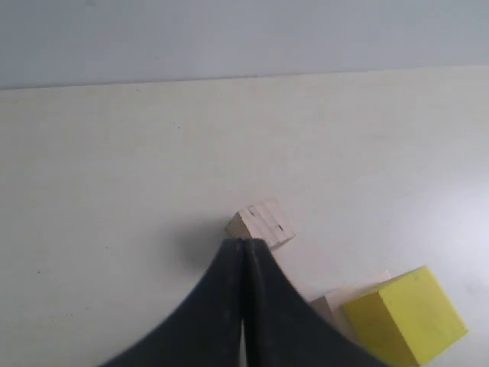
(1) is the yellow cube at <405, 320> sitting to the left of the fingers?
Solution: No.
(2) Is the hand placed to the right of the small pale wood cube at <262, 221>?
Solution: No.
(3) Tell me whether the small pale wood cube at <262, 221> needs to go down or up in the image to reach the yellow cube at <405, 320>.
Solution: Down.
